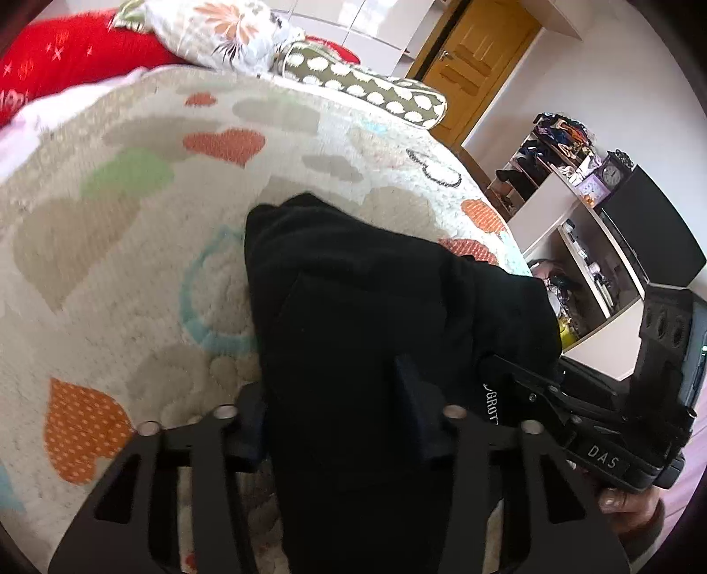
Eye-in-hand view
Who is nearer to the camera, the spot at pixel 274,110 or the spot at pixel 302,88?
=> The spot at pixel 274,110
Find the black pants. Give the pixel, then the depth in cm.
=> 354,318, 12.4 centimetres
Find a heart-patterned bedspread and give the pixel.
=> 133,247
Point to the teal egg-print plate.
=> There isn't a teal egg-print plate in this view.
